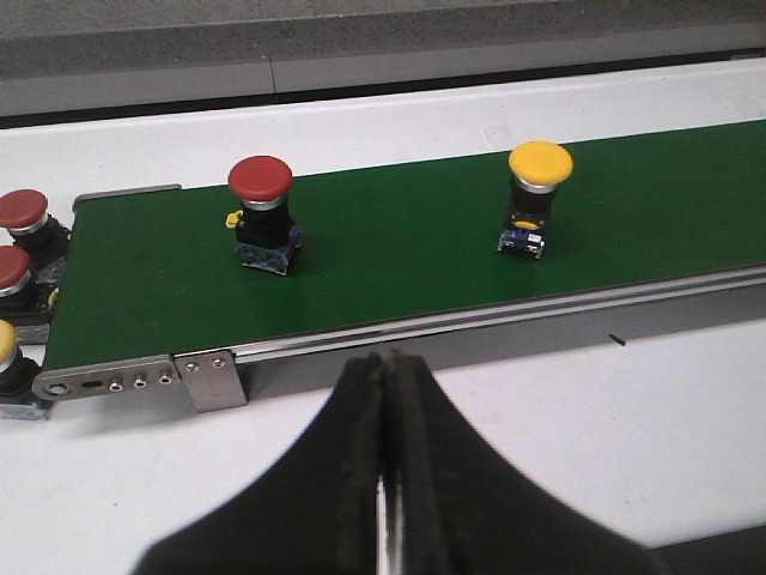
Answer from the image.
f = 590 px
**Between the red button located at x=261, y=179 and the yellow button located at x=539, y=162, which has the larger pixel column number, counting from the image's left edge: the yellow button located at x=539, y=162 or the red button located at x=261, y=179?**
the yellow button

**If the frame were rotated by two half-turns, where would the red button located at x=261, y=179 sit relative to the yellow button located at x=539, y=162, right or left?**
left

